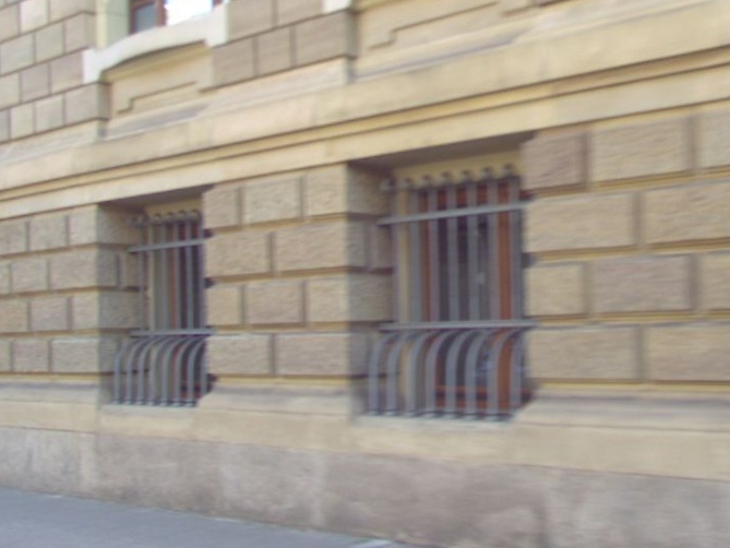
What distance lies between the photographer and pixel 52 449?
34.4 feet

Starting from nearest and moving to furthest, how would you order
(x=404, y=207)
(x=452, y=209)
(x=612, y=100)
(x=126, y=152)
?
(x=612, y=100)
(x=452, y=209)
(x=404, y=207)
(x=126, y=152)

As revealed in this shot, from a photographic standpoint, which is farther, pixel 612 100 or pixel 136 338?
pixel 136 338

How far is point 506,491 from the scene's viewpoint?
6.72 meters

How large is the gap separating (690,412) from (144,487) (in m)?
5.15

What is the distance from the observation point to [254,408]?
28.0 ft

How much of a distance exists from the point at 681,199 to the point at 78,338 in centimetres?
629

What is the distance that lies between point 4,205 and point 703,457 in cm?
786

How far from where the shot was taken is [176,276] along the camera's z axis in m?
9.96

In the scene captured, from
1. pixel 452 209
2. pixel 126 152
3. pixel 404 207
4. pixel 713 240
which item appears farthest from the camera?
pixel 126 152

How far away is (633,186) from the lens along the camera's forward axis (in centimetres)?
637

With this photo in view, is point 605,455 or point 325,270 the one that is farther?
point 325,270

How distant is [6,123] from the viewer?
452 inches

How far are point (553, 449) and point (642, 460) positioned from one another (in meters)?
0.60

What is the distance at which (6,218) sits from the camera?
37.1 feet

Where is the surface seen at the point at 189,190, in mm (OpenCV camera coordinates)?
(-1455, -672, 9263)

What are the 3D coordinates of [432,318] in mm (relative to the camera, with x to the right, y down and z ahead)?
(529, 335, 8373)

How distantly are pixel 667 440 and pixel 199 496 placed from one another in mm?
4278

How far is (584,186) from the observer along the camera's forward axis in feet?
21.6

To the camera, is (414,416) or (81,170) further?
(81,170)

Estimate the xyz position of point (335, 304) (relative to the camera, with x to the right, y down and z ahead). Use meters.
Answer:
(-0.20, 0.22, 7.97)

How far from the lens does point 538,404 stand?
6.72m

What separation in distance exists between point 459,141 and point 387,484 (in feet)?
7.64
